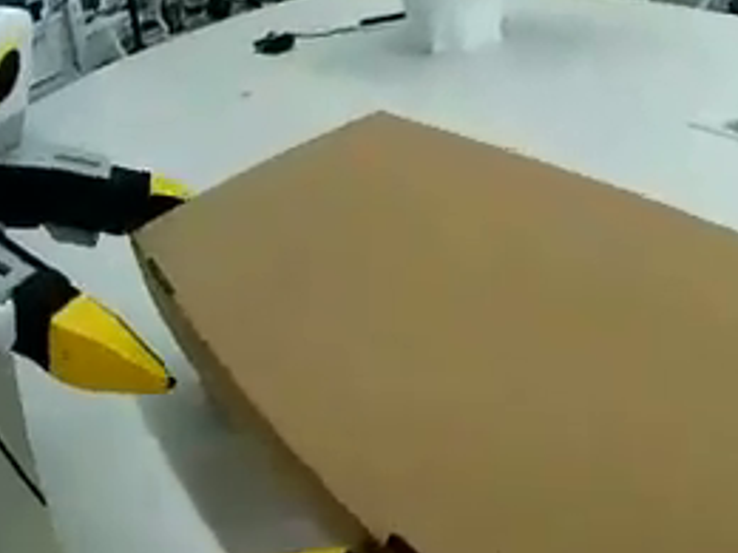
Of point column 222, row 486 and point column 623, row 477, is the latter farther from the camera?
No.
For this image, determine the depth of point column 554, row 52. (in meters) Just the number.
0.746
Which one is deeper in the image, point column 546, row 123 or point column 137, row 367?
point column 546, row 123
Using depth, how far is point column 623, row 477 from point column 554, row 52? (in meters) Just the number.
0.751
